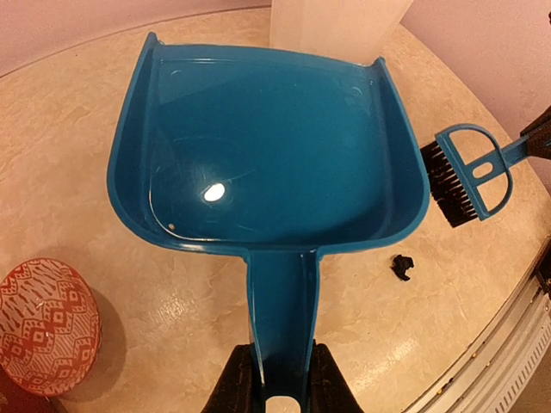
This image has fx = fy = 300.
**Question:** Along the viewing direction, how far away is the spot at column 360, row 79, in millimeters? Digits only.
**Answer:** 141

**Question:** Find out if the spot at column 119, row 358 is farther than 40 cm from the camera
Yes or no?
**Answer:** no

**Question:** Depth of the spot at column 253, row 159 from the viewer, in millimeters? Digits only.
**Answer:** 118

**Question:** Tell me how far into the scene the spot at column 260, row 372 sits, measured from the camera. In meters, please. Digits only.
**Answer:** 0.077

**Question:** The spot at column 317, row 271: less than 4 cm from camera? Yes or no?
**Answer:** no

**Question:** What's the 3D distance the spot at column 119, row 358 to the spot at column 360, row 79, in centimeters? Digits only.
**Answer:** 29.4

